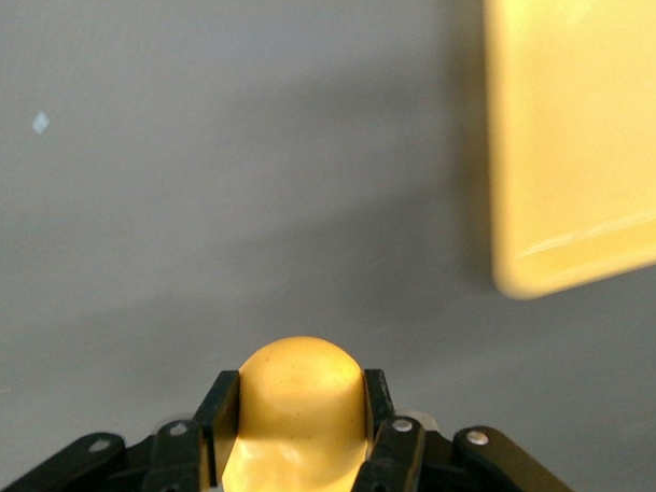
Estimate the true distance between the spot at pixel column 455, row 131 and the spot at pixel column 25, row 445. I need it in centimetres. Format: JSON
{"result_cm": 43.2}
How much larger is the depth of the spot at pixel column 594, row 409 than that of the spot at pixel column 22, row 38 in centimetres? Format: JSON
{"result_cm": 22.8}
What's the extra depth of the spot at pixel column 25, row 445 beyond the spot at pixel column 455, row 131 in centimetres? Format: JSON
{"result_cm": 6.8}
Please report the distance between the lens and the spot at pixel column 0, row 370. I need it in centimetres. Format: JSON
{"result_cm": 31.6}
Camera-to-spot at pixel column 193, row 187 range in centimetres? Format: JSON
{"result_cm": 27.6}
